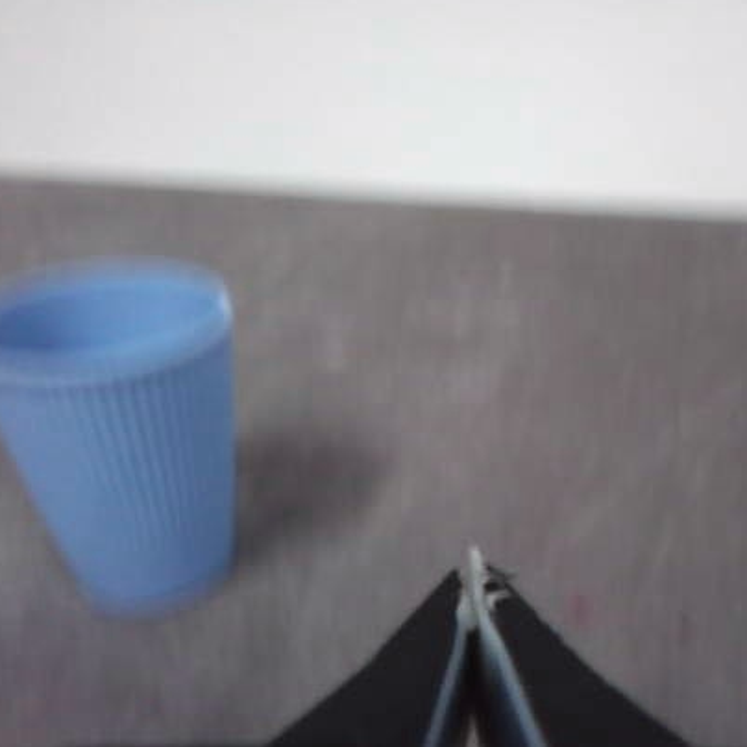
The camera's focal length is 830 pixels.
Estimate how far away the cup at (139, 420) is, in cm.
26.4
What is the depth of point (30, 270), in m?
0.579
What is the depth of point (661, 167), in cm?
69.6
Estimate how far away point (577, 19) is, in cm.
64.4
